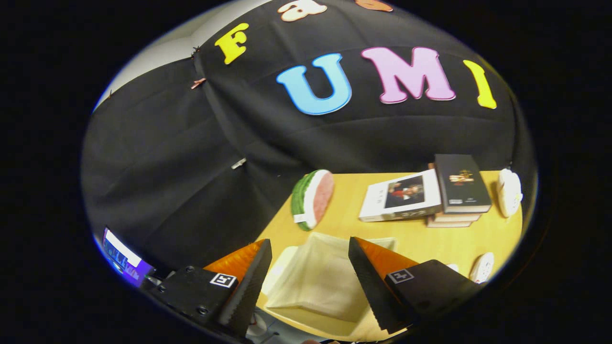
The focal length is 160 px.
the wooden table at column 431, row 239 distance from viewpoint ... 338 millimetres
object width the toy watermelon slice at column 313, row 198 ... 158 millimetres
